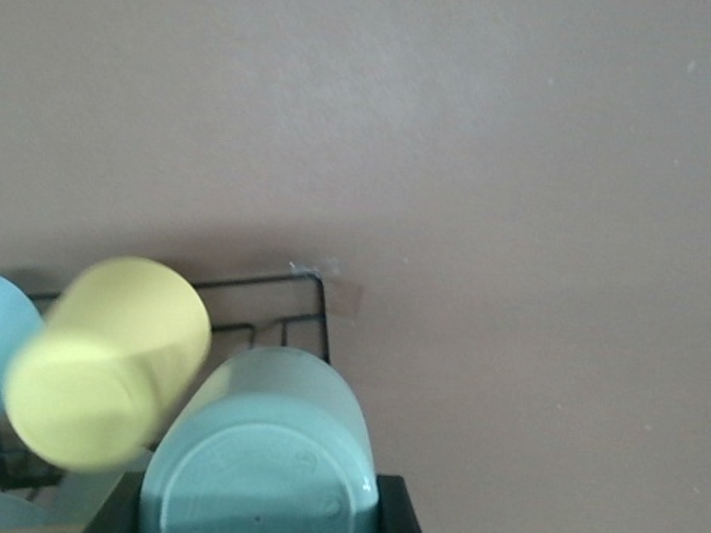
Set the gripper width for the yellow cup at (92, 387): how wide is it, in cm? Just the number.
6.0

Give the depth of the light blue cup at (259, 496) relative to the camera. Use cm. Just the number.
13.6

What would the yellow cup at (92, 387) measure tip to tip, in cm? Just the number.
10.1

How far from the camera would you say the yellow cup at (92, 387) is, in cm? Just the number.
21.5

